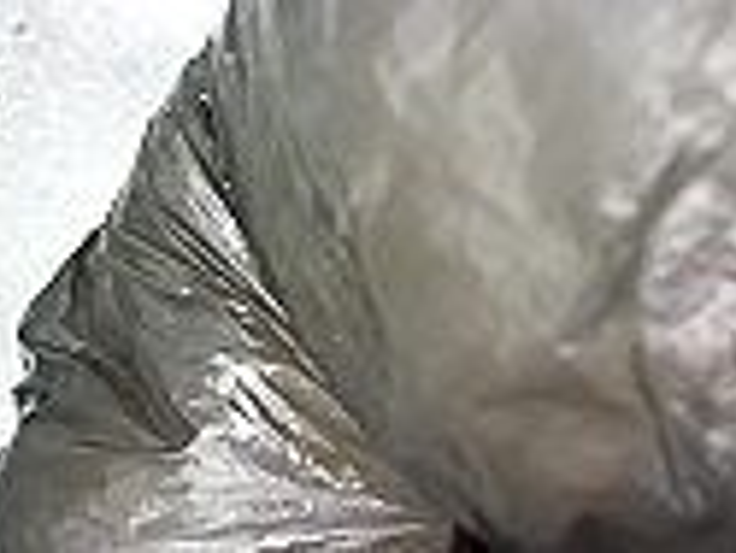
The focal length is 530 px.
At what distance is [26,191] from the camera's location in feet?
2.066

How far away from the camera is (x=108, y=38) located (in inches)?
24.66

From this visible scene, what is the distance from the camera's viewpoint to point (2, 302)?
2.087 ft

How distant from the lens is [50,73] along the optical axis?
621 mm

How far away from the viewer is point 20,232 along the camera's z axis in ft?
2.075

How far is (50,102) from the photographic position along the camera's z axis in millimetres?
624

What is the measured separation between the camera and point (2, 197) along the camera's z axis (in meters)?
0.625
